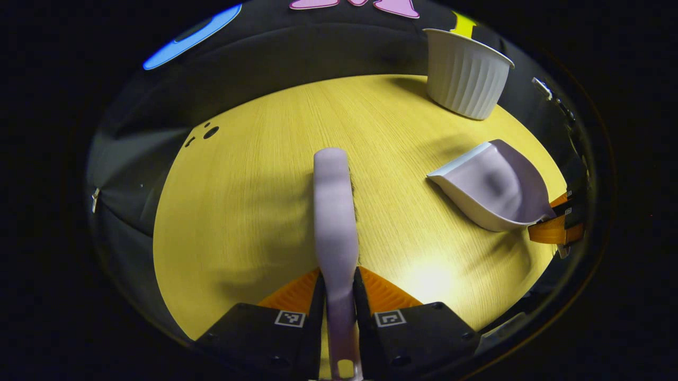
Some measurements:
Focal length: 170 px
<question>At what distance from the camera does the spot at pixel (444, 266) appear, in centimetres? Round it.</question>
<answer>Roughly 14 cm from the viewpoint.</answer>
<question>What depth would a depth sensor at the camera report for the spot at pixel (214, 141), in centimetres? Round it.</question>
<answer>The camera is 29 cm from the spot at pixel (214, 141).</answer>
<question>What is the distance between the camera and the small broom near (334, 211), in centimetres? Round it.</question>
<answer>Maybe 12 cm.</answer>
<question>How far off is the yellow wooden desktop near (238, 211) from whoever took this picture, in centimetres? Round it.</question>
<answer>Estimated at 20 cm.</answer>
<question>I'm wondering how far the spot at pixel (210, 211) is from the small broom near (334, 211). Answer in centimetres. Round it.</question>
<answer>Straight line: 21 cm.</answer>
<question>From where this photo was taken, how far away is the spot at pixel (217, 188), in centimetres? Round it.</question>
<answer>Around 22 cm.</answer>
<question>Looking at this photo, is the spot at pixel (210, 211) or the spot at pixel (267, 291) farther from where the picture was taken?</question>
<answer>The spot at pixel (210, 211) is farther.</answer>
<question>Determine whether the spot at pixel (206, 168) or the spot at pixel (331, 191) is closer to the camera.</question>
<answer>The spot at pixel (331, 191), I think.</answer>
